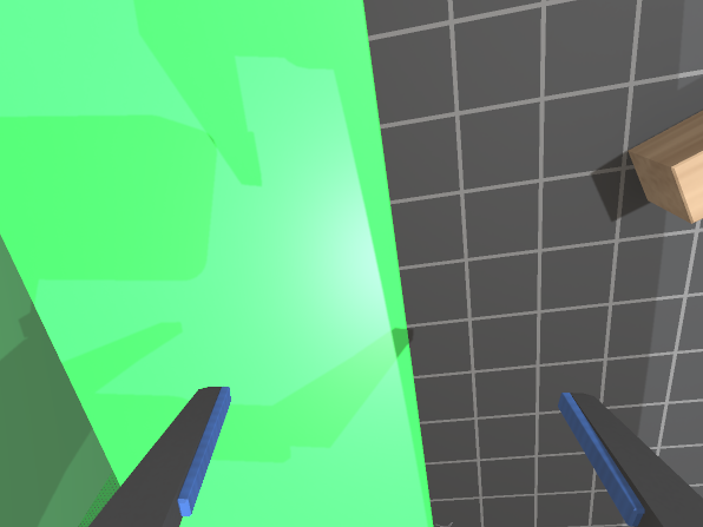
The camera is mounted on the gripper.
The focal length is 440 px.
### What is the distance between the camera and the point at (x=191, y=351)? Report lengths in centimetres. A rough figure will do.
It's about 17 cm away.

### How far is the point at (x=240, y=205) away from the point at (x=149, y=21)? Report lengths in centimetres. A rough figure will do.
Roughly 6 cm in a straight line.

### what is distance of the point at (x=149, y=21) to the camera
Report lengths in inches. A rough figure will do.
Somewhere near 5 in.

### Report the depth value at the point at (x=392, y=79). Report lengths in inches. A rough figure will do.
Roughly 5 in.

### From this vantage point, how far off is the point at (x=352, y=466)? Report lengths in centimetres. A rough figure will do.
The point at (x=352, y=466) sits about 19 cm away.

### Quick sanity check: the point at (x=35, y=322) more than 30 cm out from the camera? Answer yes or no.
Yes.

